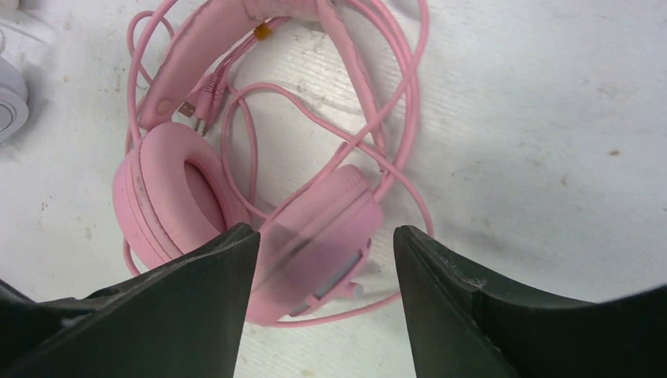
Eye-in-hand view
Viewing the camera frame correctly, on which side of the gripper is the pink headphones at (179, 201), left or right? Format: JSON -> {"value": "left"}
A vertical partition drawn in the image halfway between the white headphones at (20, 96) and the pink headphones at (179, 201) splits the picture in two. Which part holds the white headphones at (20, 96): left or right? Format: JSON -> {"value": "left"}
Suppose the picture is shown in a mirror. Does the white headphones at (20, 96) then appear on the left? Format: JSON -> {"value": "no"}
